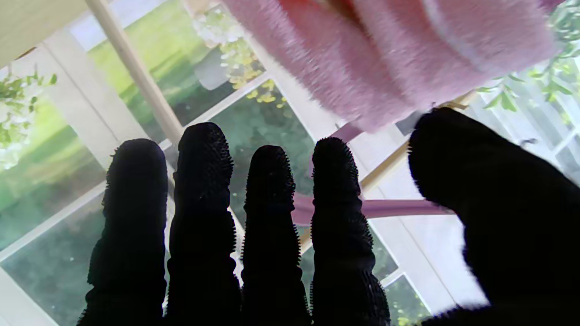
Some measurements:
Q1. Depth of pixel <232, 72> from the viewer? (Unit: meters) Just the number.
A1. 0.490

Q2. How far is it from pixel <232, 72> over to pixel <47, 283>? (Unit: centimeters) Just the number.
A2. 44.1

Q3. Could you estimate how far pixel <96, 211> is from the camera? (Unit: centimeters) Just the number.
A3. 49.5

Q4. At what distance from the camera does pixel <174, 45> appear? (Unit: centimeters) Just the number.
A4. 47.5

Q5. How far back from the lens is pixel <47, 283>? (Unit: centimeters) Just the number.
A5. 49.3

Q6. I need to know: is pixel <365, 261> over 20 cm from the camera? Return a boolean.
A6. False

